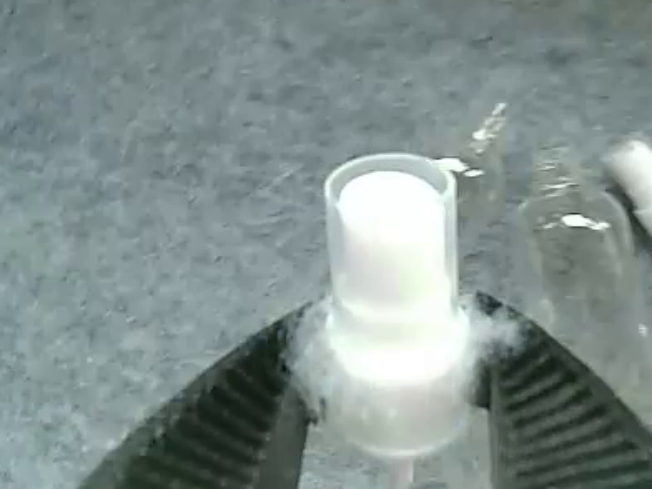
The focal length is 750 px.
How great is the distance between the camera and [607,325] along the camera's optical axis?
28.5cm

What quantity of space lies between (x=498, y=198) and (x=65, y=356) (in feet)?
0.567

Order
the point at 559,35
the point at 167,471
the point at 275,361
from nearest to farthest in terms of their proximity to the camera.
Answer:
the point at 167,471 → the point at 275,361 → the point at 559,35

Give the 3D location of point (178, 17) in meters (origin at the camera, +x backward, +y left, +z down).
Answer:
(-0.280, 0.055, -0.085)

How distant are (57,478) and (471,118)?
0.205m

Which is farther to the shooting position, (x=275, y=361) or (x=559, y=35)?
(x=559, y=35)

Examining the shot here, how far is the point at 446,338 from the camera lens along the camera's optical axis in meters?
0.117

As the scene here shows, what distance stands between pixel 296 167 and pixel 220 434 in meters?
0.188

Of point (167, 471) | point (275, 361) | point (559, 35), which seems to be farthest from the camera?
point (559, 35)

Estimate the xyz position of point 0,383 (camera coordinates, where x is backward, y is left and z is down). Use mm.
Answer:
(-289, 120, 51)

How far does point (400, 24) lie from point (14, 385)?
197mm

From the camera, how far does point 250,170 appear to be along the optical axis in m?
0.284

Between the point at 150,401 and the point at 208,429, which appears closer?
the point at 208,429

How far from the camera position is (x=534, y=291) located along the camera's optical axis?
11.21 inches

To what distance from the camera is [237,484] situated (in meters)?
0.095

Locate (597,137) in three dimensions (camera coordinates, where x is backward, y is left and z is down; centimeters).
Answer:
(-28.1, -10.4, -4.1)

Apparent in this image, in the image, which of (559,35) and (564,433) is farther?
(559,35)

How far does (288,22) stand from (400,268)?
193 mm

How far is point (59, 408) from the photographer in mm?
290

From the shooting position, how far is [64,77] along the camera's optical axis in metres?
0.283

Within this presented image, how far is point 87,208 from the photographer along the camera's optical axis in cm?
28.6

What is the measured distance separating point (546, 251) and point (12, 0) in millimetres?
220

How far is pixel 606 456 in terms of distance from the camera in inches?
3.65
